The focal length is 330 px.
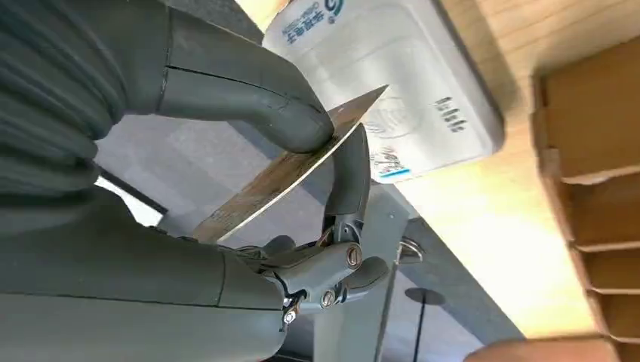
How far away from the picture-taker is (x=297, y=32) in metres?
0.184

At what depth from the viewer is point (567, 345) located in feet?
1.299

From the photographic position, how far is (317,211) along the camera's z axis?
180.5 cm

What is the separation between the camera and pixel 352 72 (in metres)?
0.185

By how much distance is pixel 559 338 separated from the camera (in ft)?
1.329

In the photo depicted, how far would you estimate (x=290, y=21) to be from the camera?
182 millimetres

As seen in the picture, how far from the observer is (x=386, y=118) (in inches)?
7.86

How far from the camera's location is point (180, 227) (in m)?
2.556

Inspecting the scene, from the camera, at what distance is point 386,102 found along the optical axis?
19.2 centimetres
